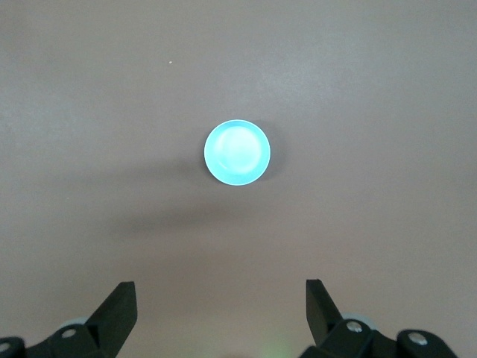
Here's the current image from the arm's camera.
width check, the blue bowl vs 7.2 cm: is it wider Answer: yes
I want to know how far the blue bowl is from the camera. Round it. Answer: around 56 cm
